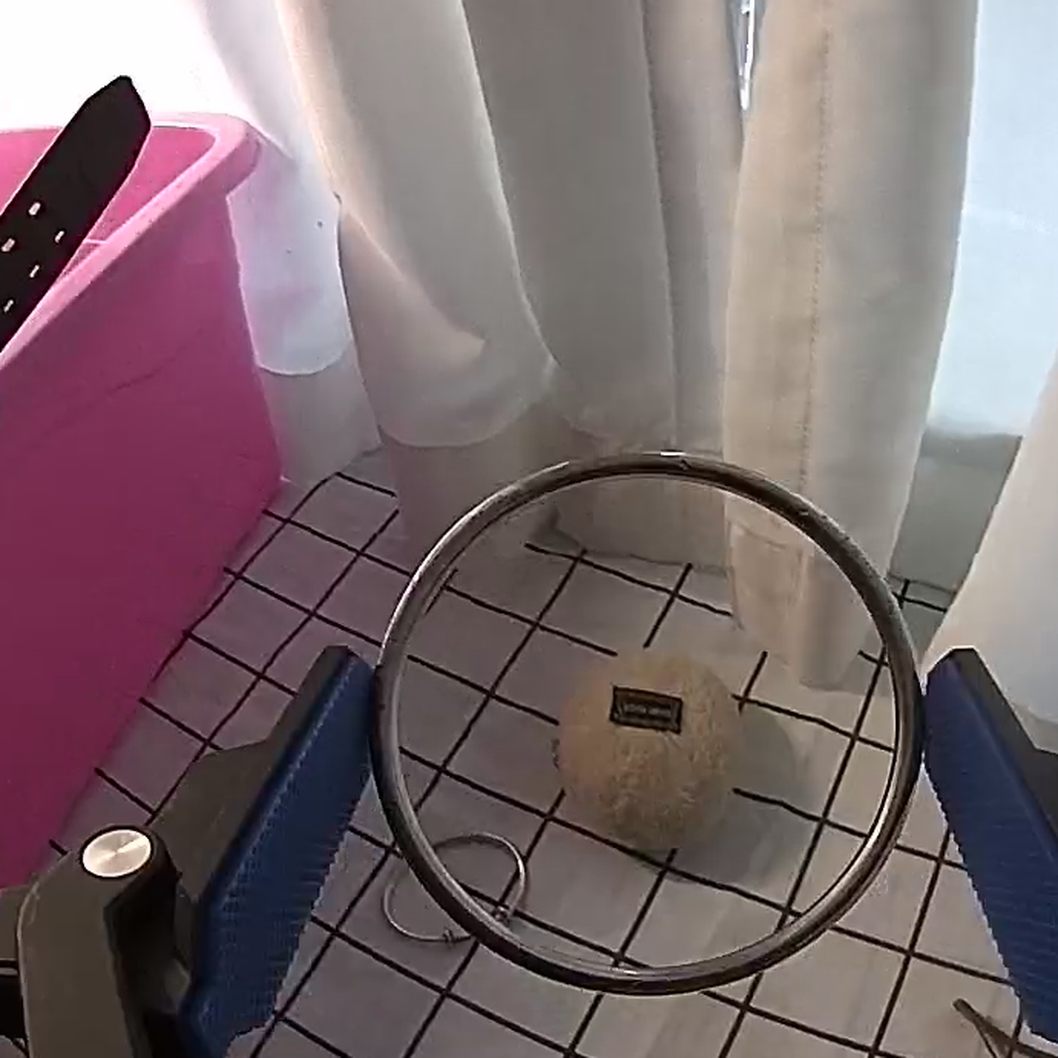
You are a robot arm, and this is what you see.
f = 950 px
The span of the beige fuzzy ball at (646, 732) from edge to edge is 6 centimeters.
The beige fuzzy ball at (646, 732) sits 31 centimeters from the camera.
